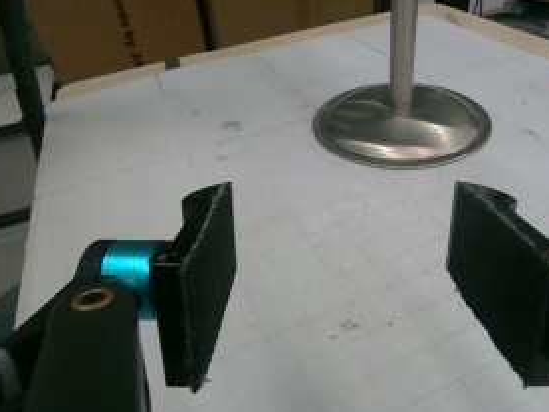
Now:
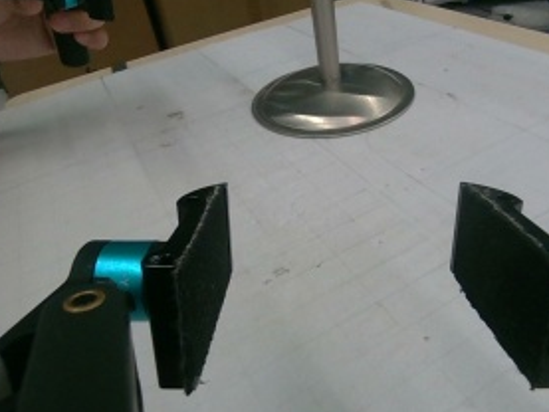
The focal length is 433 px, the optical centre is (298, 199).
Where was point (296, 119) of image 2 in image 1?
[362, 144]
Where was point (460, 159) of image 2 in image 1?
[548, 211]
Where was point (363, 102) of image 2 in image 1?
[435, 131]
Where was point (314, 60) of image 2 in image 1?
[378, 76]
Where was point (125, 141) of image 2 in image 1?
[180, 149]
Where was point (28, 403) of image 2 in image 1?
on the gripper
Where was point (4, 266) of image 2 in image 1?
[53, 279]
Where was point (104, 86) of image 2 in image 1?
[157, 83]
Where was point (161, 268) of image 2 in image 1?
on the gripper
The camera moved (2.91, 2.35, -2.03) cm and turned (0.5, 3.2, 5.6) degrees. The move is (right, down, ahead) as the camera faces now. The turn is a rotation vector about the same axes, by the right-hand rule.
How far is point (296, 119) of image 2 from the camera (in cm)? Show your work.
Same point in image 1: (362, 144)
Lens distortion: small
With the camera's turn undone = (362, 144) rotated by (-0.5, -3.2, -5.6) degrees = (332, 143)
Shift in x = 332 - 296 = 36 px
Pixels from centre = 332 - 298 = 34 px
Depth = (focal length · move right - pixels from centre · move ahead) / shift = (433 · 2.91 - 34 · (-2.03)) / 36 = (1260.03 - (-69.02)) / 36 = 1329.05 / 36 = 36.9 cm
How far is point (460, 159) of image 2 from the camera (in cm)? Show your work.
Same point in image 1: (548, 211)
Lens distortion: small
With the camera's turn undone = (548, 211) rotated by (-0.5, -3.2, -5.6) degrees = (517, 192)
Shift in x = 517 - 460 = 57 px
Pixels from centre = 517 - 298 = 219 px
Depth = (focal length · move right - pixels from centre · move ahead) / shift = (433 · 2.91 - 219 · (-2.03)) / 57 = (1260.03 - (-444.57)) / 57 = 1704.6 / 57 = 29.9 cm
